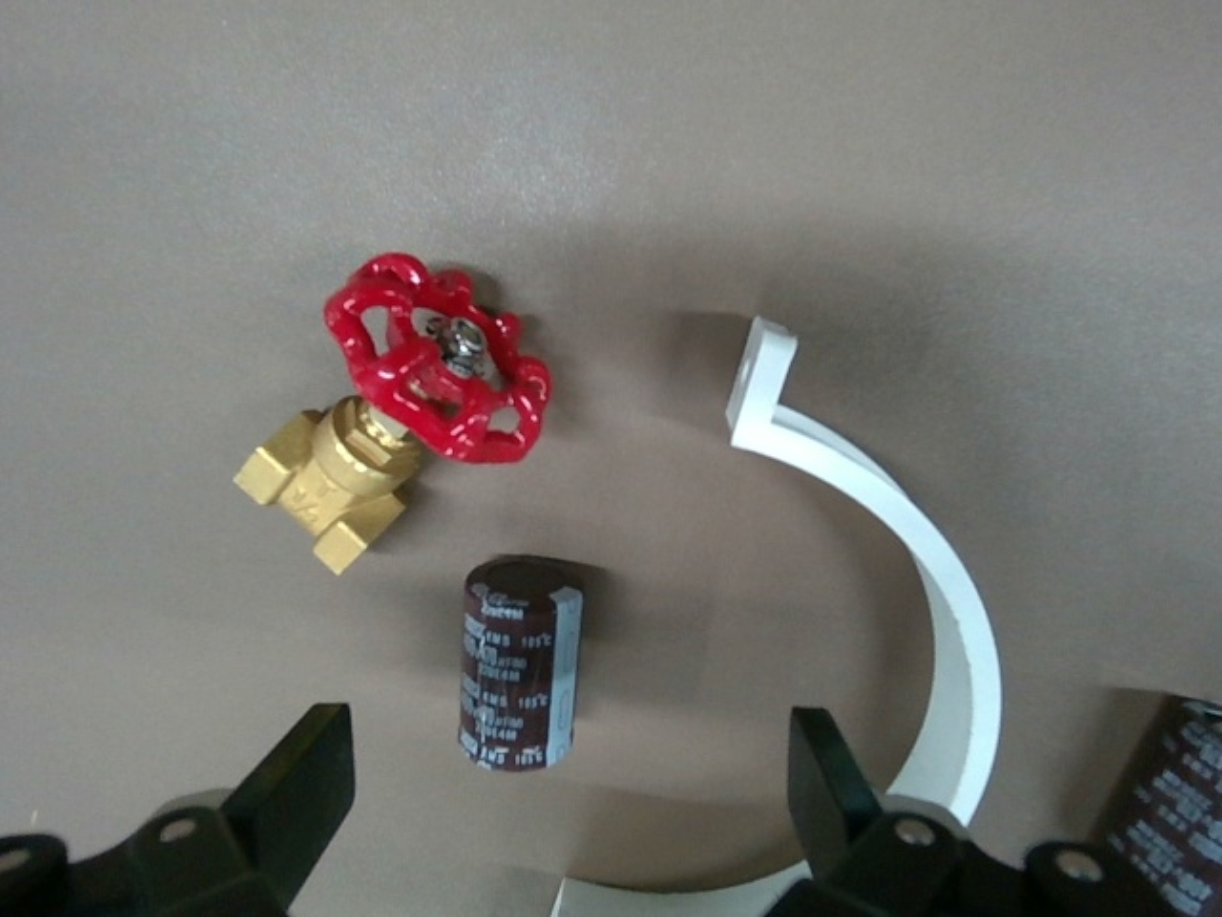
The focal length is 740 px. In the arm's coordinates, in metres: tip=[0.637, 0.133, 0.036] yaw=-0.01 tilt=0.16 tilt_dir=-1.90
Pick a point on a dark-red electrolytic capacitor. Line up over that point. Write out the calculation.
Dark-red electrolytic capacitor: pixel (522, 660)
Where the gripper would land: (579, 695)
Gap right in the image ≈ -0.012 m
Gap up in the image ≈ 0.015 m
Image right, in the arm's axes = (cos(yaw), sin(yaw)) = (cos(-0.01), sin(-0.01)) = (1.000, -0.010)
Image up, in the arm's axes = (-sin(yaw), cos(yaw)) = (0.010, 1.000)
Move = gap right · image right + gap up · image up = -0.012 · (1.000, -0.010) + 0.015 · (0.010, 1.000) = (-0.012, 0.015) m
Goal = tip + move = (0.637, 0.133) + (-0.012, 0.015) = (0.625, 0.148) m
Distance to move = √((-0.012)² + 0.015²) = 0.019 m
Lined up before moving (within 0.02 m)? 0.019 < 0.02, so yes
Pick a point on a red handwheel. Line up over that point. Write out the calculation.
Red handwheel: pixel (430, 373)
Where the gripper would land: (579, 695)
Gap right in the image ≈ -0.024 m
Gap up in the image ≈ 0.084 m
Image right, in the arm's axes = (cos(yaw), sin(yaw)) = (cos(-0.01), sin(-0.01)) = (1.000, -0.010)
Image up, in the arm's axes = (-sin(yaw), cos(yaw)) = (0.010, 1.000)
Move = gap right · image right + gap up · image up = -0.024 · (1.000, -0.010) + 0.084 · (0.010, 1.000) = (-0.023, 0.084) m
Goal = tip + move = (0.637, 0.133) + (-0.023, 0.084) = (0.614, 0.217) m
Distance to move = √((-0.023)² + 0.084²) = 0.087 m
Lined up before moving (within 0.02 m)? 0.087 ≥ 0.02, so no
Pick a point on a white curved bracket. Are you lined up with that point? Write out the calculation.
White curved bracket: pixel (972, 667)
Where the gripper would land: (579, 695)
Gap right in the image ≈ 0.093 m
Gap up in the image ≈ 0.012 m
Image right, in the arm's axes = (cos(yaw), sin(yaw)) = (cos(-0.01), sin(-0.01)) = (1.000, -0.010)
Image up, in the arm's axes = (-sin(yaw), cos(yaw)) = (0.010, 1.000)
Move = gap right · image right + gap up · image up = 0.093 · (1.000, -0.010) + 0.012 · (0.010, 1.000) = (0.093, 0.011) m
Goal = tip + move = (0.637, 0.133) + (0.093, 0.011) = (0.730, 0.144) m
Distance to move = √(0.093² + 0.011²) = 0.094 m
Lined up (within 0.02 m)? 0.094 ≥ 0.02, so no
